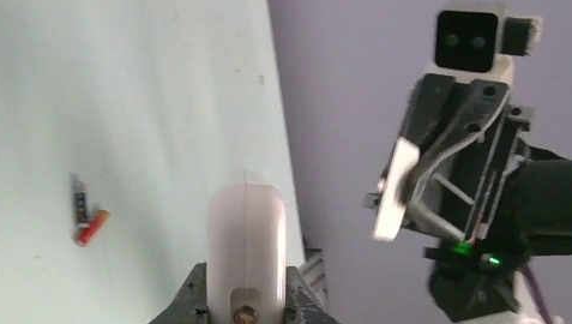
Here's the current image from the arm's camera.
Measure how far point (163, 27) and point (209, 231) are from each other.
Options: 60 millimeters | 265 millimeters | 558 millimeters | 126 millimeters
558 millimeters
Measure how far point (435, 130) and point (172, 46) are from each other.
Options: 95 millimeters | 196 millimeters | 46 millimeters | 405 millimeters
405 millimeters
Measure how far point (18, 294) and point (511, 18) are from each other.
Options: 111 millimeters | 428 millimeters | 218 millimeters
428 millimeters
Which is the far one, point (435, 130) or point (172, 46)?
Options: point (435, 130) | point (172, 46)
point (172, 46)
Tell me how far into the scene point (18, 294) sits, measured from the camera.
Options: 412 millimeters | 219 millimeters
412 millimeters
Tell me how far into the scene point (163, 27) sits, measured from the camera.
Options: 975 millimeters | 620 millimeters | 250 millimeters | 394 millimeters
620 millimeters
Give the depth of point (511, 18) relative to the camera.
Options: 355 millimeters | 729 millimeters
355 millimeters
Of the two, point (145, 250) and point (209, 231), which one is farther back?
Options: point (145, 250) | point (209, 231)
point (145, 250)
